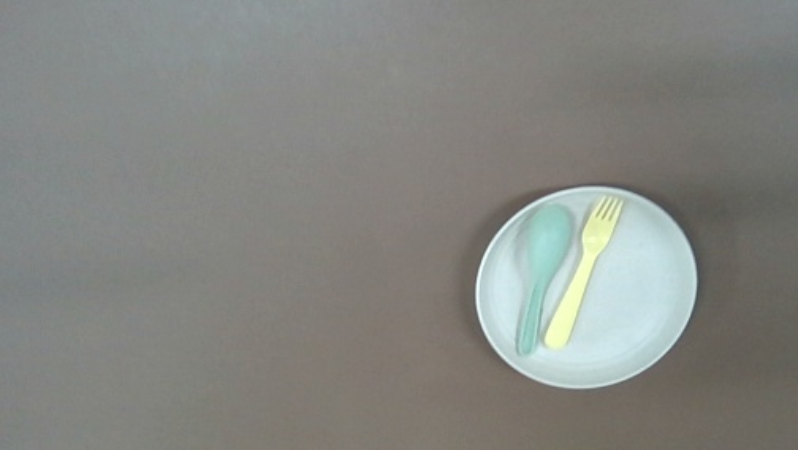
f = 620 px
<question>how wide the plate at column 634, row 316 is?
A. 0.202 meters
B. 0.109 meters</question>
<answer>A</answer>
<question>If I'm looking through this camera, how far away is the spoon?
A. 0.253 meters
B. 0.539 meters
C. 0.119 meters
D. 1.148 meters</question>
<answer>B</answer>
<question>Range to the plate at column 634, row 316?
A. 0.585 meters
B. 1.016 meters</question>
<answer>A</answer>
